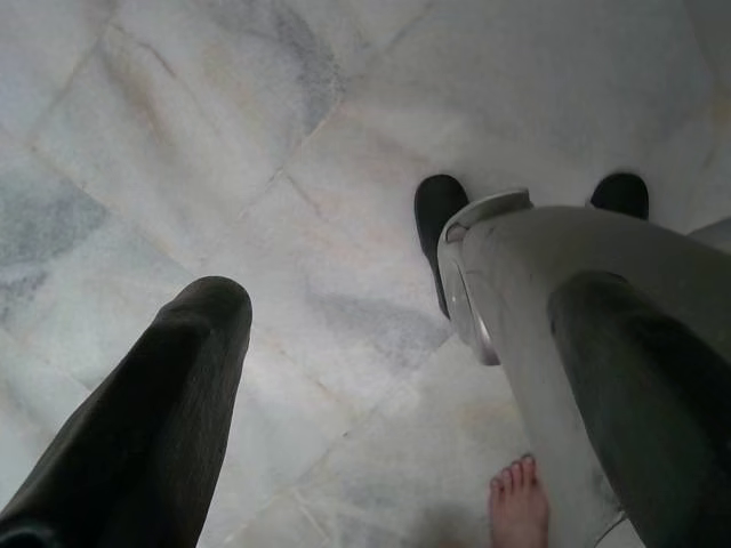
Q: From where this photo was taken, how far away is pixel (470, 66)? Tell me briefly.
A: About 52.7 cm.
Q: Which of pixel (705, 191) and pixel (200, 303) is at the greater distance from the camera? Tell me briefly.
A: The more distant is pixel (705, 191).
Q: What depth does the camera see pixel (248, 144) at? Tell me briefly.
A: The camera is 56.2 cm from pixel (248, 144).
Q: Could you tell me how far apart pixel (705, 191) and pixel (200, 303) really are? Tell me briefly.
A: Just about 63.6 cm.
Q: the camera and pixel (307, 496) less than 30 cm apart? Reply YES or NO.
A: NO
